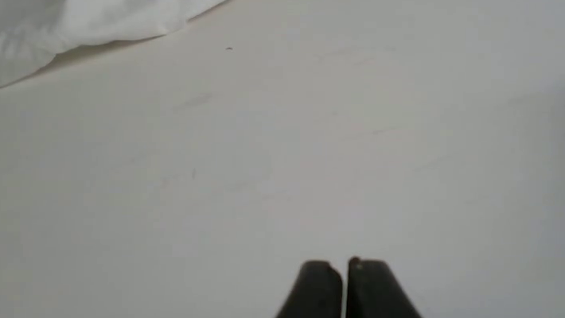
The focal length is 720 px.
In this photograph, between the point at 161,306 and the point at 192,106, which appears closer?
the point at 161,306

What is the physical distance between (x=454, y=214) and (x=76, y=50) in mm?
254

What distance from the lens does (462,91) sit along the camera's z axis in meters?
0.349

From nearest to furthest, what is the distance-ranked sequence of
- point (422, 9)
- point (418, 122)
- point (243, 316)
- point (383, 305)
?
1. point (383, 305)
2. point (243, 316)
3. point (418, 122)
4. point (422, 9)

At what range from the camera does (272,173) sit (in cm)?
32.9

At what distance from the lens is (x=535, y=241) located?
0.275m

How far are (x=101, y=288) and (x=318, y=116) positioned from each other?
0.424ft

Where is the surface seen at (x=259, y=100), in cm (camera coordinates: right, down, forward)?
(-1.2, -3.0, 37.1)

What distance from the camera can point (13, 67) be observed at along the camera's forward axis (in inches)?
16.19

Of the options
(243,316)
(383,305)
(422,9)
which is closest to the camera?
(383,305)

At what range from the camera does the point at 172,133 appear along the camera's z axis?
0.362 metres

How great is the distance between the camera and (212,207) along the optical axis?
31.9 cm

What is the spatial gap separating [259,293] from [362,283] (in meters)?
0.179

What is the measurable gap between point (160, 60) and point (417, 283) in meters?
0.214

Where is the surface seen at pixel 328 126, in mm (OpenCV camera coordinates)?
(22, -16, 347)

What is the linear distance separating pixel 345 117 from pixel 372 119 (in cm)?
1.4

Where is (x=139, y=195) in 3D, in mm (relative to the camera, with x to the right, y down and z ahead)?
(-65, 16, 333)

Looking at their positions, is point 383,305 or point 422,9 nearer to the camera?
point 383,305

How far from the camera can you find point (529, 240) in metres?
0.275

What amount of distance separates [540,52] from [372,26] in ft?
0.313

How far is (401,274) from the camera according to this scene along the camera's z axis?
0.274 metres

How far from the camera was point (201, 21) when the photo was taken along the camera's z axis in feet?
1.437

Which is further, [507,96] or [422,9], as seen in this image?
[422,9]
